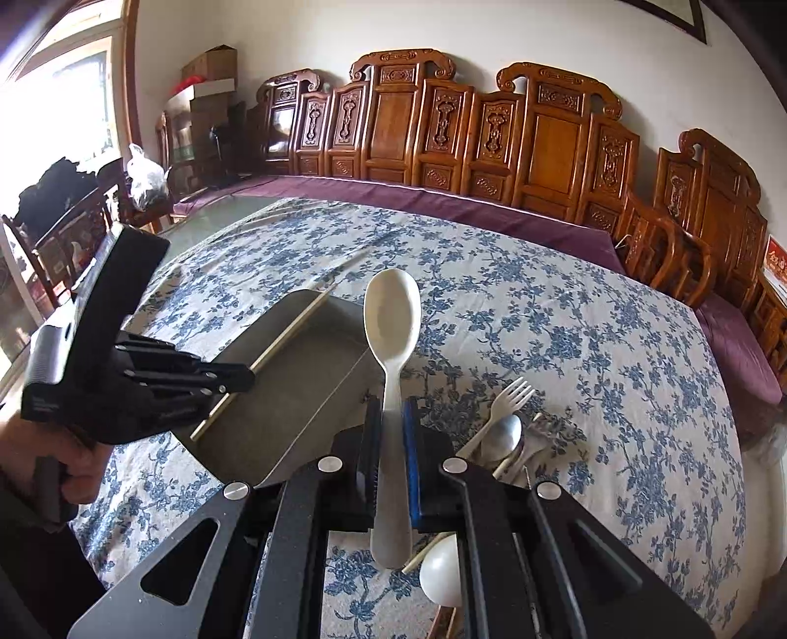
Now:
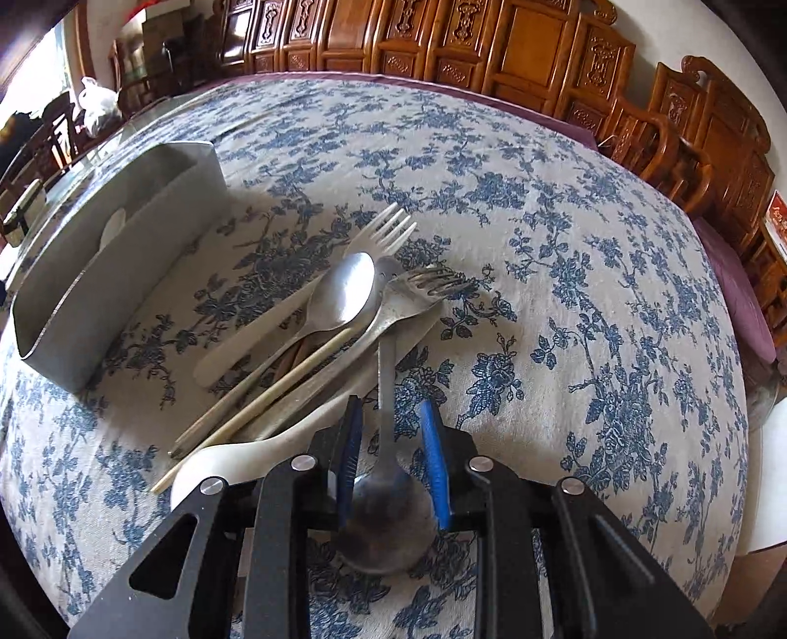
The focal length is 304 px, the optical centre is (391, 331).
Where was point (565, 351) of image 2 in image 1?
[613, 453]
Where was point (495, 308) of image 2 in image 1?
[574, 434]
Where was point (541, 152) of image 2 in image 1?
[584, 292]
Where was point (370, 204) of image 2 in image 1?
[491, 367]
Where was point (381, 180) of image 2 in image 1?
[491, 343]
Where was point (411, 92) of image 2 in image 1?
[475, 233]
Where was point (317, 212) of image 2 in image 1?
[459, 374]
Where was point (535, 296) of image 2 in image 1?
[594, 422]
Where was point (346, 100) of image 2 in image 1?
[428, 244]
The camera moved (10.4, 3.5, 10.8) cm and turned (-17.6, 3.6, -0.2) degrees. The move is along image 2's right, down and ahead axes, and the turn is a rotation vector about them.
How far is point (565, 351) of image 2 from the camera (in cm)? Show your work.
Match in image 1: (613, 453)
Lens distortion: too large to triangulate
Depth by eye: about 15.8 cm
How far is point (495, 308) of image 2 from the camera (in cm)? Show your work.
Match in image 1: (574, 434)
Lens distortion: too large to triangulate
Depth by eye: about 16.9 cm
